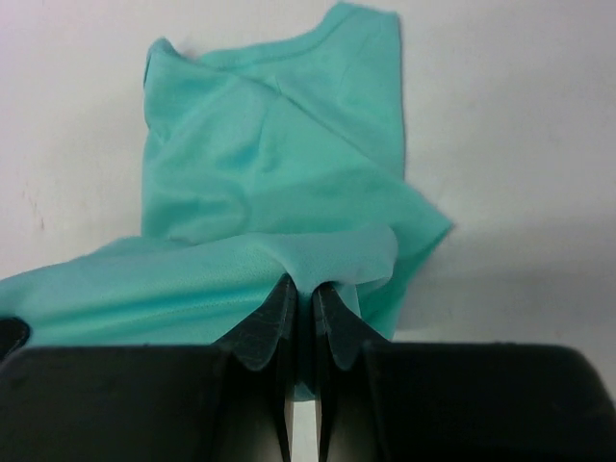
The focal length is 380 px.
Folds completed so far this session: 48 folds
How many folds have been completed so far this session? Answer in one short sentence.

48 folds have been completed so far.

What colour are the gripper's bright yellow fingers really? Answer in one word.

Black

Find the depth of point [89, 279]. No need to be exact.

19 centimeters

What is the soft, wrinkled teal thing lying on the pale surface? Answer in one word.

Cloth

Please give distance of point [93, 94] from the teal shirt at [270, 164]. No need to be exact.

21 centimeters

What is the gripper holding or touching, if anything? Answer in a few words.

A fold of teal fabric

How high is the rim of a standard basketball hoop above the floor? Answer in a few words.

10 feet (about 3.05 metres)

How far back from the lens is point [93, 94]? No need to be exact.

35 centimeters

